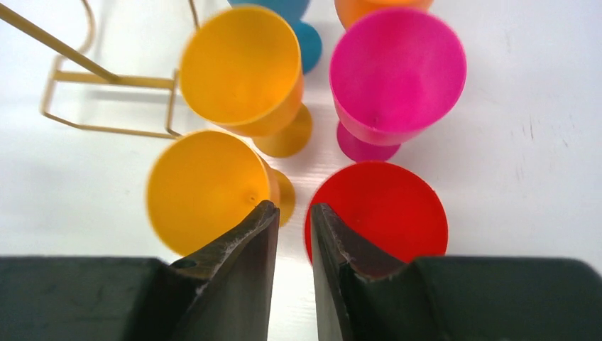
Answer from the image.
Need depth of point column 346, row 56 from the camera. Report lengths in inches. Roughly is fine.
8 in.
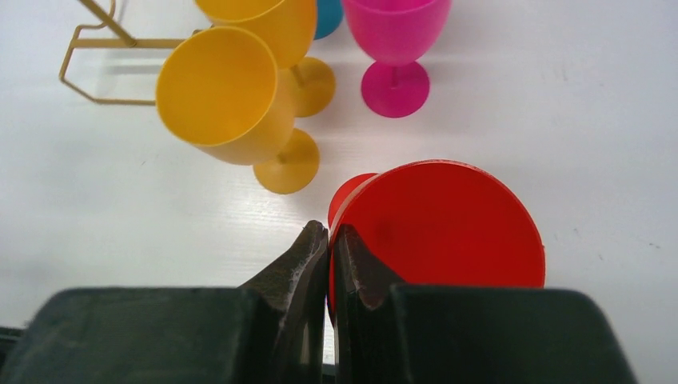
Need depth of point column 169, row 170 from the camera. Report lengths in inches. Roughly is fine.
15 in.
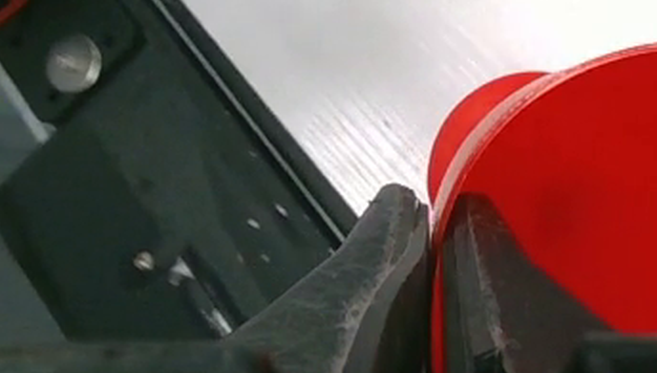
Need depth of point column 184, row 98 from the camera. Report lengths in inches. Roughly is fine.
16 in.
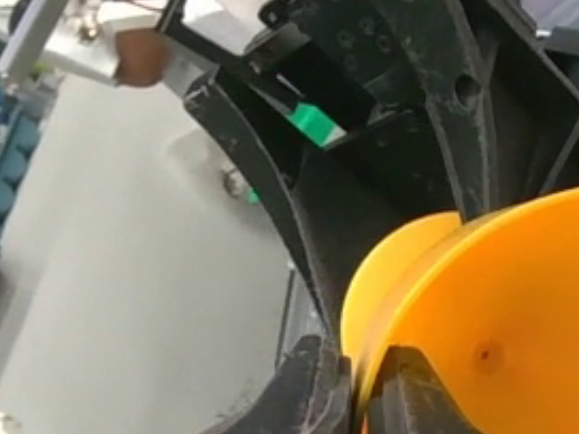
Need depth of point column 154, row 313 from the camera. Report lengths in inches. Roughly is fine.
99 in.
